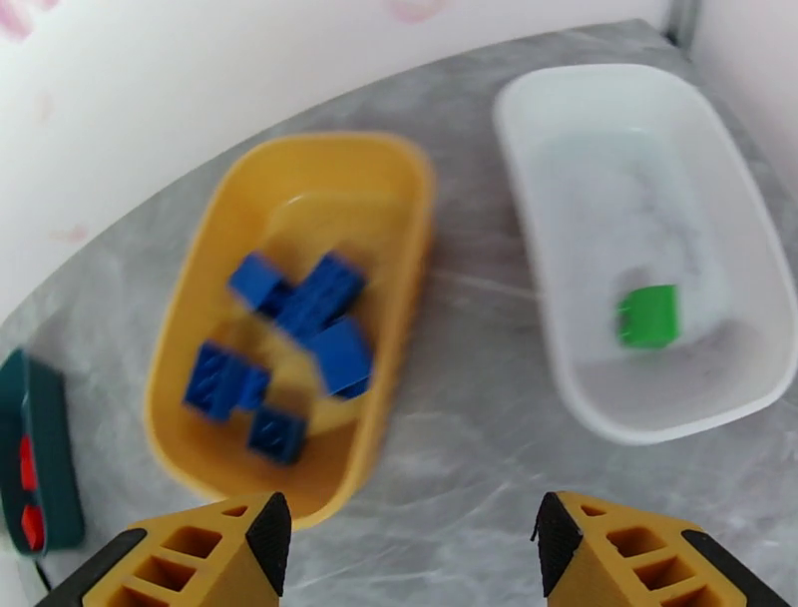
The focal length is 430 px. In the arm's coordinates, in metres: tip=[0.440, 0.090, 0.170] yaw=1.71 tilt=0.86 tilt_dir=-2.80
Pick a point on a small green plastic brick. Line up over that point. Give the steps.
Small green plastic brick: pixel (649, 308)
Where the gripper would land: (475, 478)
Offset right in the picture ≈ 0.111 m
Offset up in the picture ≈ 0.088 m
Picture right, in the arm's axes = (cos(yaw), sin(yaw)) = (cos(1.71), sin(1.71)) = (-0.139, 0.990)
Picture up, in the arm's axes = (-sin(yaw), cos(yaw)) = (-0.990, -0.139)
Move = offset right · picture right + offset up · picture up = 0.111 · (-0.139, 0.990) + 0.088 · (-0.990, -0.139) = (-0.103, 0.098) m
Target = tip + move = (0.440, 0.090) + (-0.103, 0.098) = (0.337, 0.188) m
Length of the move = √((-0.103)² + 0.098²) = 0.142 m
Already lined up (within 0.02 m)? 0.142 ≥ 0.02, so no
